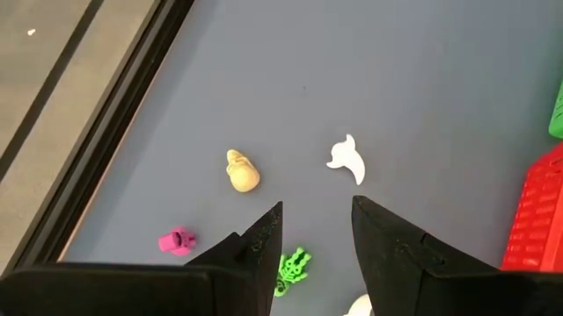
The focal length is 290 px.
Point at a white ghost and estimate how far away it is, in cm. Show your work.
Position in the image: (347, 158)
Endpoints: (332, 146), (365, 166)
Size in the image = sqrt((365 - 332)**2 + (166 - 146)**2) = 39 px
True size ~ 2.6 cm
Distance = focal length * true size / size in the image = 290 * 2.6 / 39 = 19.3 cm
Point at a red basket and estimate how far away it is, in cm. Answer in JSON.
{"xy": [534, 251], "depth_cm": 14.1}
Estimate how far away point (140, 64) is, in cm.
23.7
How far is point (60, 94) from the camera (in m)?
1.047
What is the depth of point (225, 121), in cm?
22.9
